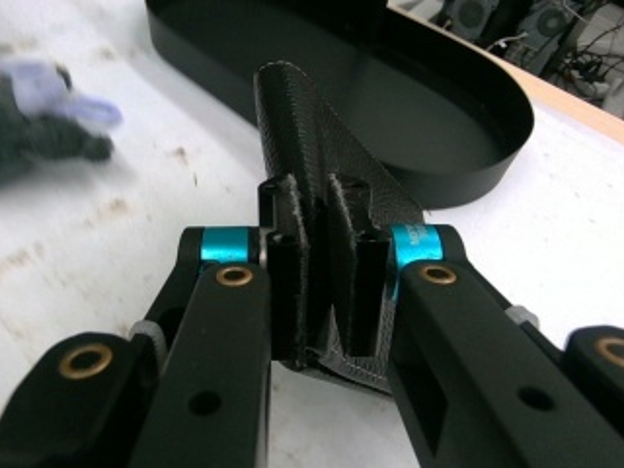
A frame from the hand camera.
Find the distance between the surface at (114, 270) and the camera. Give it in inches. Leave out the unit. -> 7.5
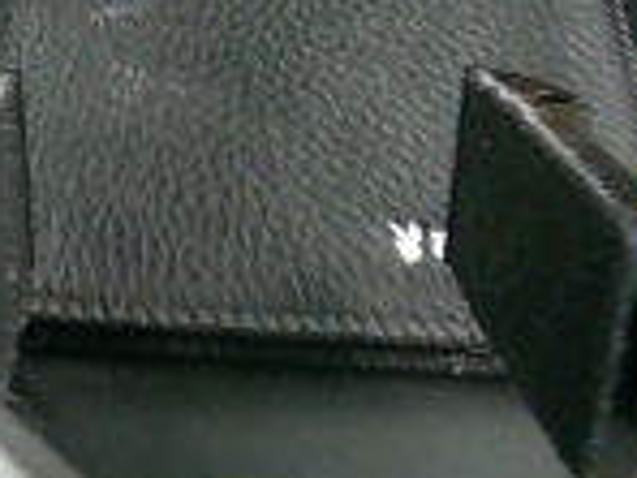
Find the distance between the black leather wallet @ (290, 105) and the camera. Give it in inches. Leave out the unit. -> 5.7
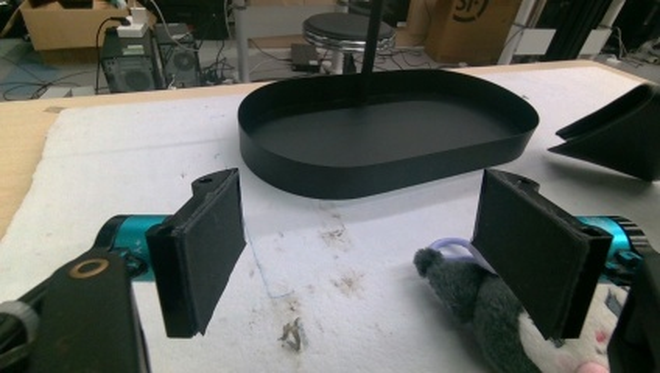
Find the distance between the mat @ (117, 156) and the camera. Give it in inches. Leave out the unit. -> 10.7
